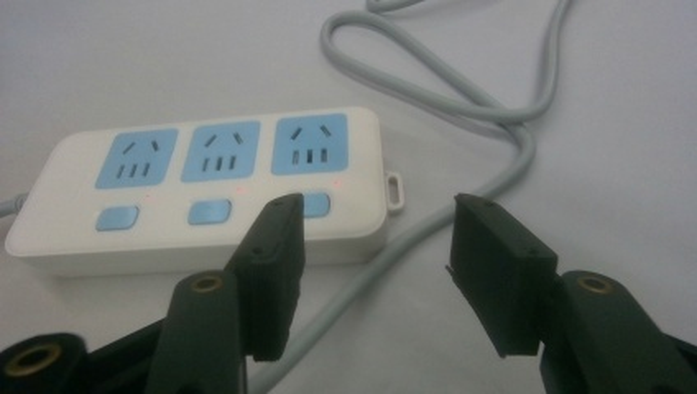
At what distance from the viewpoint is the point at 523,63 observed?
220 millimetres

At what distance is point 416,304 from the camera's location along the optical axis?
151 mm

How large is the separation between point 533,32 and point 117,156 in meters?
0.258

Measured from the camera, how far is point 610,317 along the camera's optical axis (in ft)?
0.193

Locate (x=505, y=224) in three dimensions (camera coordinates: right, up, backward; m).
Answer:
(0.036, -0.006, -0.082)

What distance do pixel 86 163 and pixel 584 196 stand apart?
0.241 metres

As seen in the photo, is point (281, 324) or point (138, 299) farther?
point (138, 299)

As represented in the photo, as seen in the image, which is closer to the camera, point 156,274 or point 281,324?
point 281,324

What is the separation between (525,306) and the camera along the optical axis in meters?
0.071

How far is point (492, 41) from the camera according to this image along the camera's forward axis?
0.765 ft

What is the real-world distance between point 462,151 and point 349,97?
7.7 centimetres

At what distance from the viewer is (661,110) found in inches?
7.50

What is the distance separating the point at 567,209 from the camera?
167mm

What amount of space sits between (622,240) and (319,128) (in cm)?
14.5

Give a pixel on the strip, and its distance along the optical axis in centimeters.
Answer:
(198,192), 15.7 centimeters

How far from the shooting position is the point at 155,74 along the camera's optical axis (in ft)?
0.820

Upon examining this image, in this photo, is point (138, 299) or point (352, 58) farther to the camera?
point (352, 58)

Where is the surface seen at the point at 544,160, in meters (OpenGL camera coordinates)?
(0.101, 0.019, -0.182)
